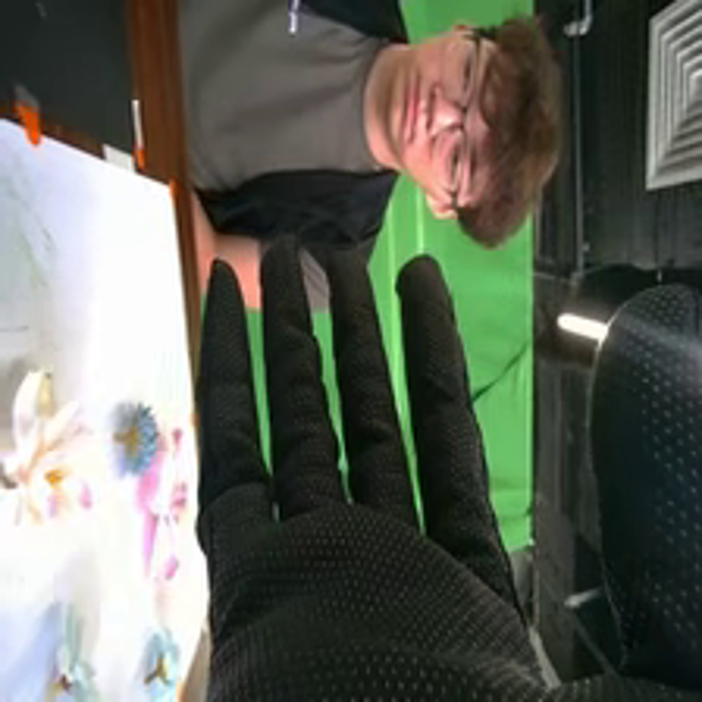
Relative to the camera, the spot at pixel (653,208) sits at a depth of 65.9 inches.
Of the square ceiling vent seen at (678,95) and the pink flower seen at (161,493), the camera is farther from the square ceiling vent.
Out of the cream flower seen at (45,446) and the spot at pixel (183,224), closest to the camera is the cream flower seen at (45,446).
